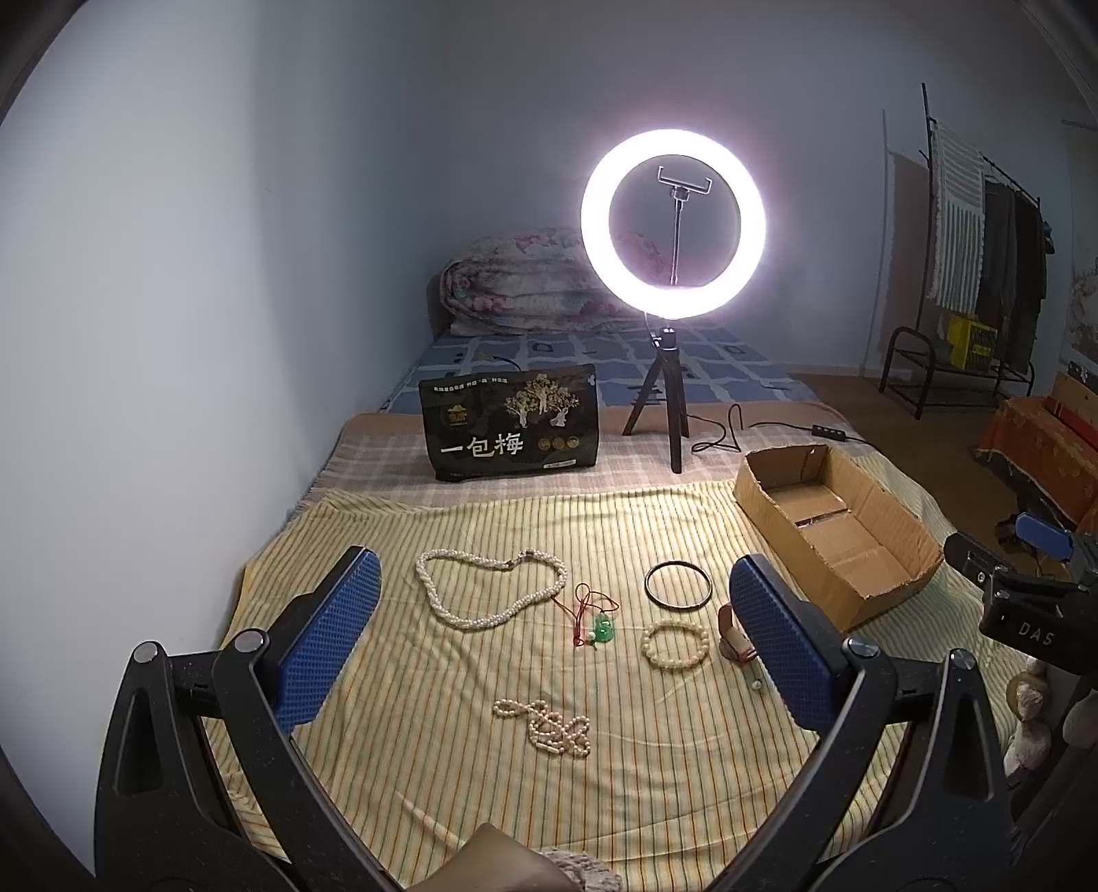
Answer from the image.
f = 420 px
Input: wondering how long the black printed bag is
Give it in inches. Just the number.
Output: 9.4
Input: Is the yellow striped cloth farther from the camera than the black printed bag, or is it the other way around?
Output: black printed bag
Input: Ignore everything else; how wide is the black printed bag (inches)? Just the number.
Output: 5.7
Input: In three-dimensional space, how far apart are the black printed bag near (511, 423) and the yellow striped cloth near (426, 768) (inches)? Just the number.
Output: 16.9
